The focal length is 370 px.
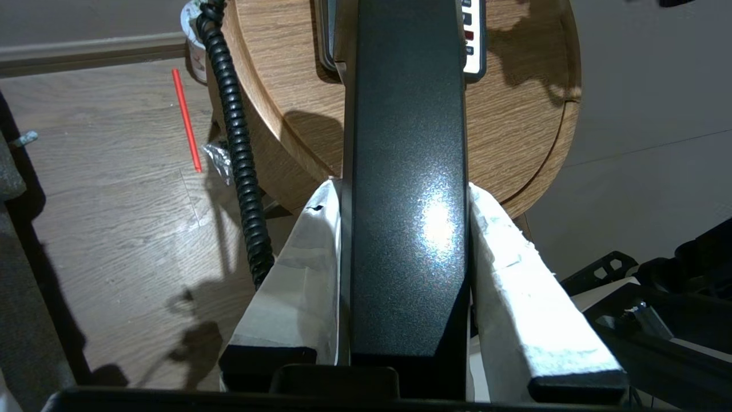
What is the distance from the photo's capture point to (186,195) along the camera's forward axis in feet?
2.649

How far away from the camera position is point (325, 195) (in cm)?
10.7

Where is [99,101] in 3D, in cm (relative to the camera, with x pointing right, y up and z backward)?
(-54.8, 22.4, -75.9)

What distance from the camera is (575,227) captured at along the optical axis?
1.078m

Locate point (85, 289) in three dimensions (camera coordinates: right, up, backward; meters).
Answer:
(-0.541, -0.153, -0.713)

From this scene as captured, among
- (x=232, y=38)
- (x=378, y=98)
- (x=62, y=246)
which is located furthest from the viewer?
(x=62, y=246)

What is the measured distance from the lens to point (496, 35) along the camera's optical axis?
411 millimetres

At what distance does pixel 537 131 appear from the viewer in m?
0.410

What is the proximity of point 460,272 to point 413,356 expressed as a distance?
0.92 inches

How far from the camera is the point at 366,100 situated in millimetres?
105

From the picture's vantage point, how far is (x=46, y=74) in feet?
2.377

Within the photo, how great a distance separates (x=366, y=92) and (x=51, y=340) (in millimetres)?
707

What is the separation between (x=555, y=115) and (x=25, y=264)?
79.6 centimetres

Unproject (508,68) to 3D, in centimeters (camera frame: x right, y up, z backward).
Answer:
(15.9, 15.8, -41.0)

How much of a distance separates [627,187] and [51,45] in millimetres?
1269

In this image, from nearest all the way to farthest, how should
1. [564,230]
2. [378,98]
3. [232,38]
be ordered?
[378,98] < [232,38] < [564,230]

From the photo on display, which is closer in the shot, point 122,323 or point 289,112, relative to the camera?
point 289,112

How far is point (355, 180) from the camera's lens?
0.100m

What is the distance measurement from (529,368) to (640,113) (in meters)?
1.001

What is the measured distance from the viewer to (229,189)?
2.774ft

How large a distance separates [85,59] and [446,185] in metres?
0.885

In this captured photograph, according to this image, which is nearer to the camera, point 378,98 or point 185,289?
point 378,98

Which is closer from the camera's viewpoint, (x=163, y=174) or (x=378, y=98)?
(x=378, y=98)
